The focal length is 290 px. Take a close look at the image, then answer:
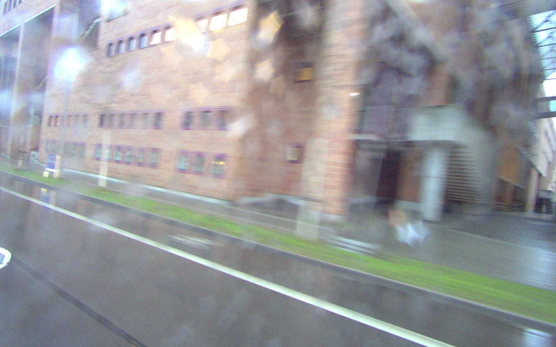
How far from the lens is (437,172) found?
12693 millimetres

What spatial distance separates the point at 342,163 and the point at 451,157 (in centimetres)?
736

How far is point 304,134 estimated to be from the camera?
14.3 meters

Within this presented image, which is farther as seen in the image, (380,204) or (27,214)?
(380,204)

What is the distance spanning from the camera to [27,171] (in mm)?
17726

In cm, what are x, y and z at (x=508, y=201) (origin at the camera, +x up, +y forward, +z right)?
(-226, 3277, 2629)

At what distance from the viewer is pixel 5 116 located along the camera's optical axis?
28523 millimetres

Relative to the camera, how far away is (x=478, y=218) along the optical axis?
15.7 m

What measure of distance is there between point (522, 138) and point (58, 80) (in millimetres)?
49298

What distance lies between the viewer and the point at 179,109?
46.4ft

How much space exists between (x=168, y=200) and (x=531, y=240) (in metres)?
14.2

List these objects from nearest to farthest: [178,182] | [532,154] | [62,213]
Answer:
[62,213], [178,182], [532,154]

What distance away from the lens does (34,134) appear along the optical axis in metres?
25.3

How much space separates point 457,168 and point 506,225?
333 cm

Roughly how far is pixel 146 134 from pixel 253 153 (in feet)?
21.9

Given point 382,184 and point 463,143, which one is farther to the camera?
point 382,184

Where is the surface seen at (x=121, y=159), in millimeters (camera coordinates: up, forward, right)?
(1222, 16683, -9220)

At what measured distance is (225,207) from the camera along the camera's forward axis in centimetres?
1175

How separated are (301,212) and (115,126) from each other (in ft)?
42.2

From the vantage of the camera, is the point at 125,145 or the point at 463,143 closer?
the point at 463,143

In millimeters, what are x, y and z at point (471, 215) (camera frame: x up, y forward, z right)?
(-1904, 16268, 10945)

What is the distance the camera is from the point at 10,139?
28.3 metres

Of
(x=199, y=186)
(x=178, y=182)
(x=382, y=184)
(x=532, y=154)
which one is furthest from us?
(x=532, y=154)
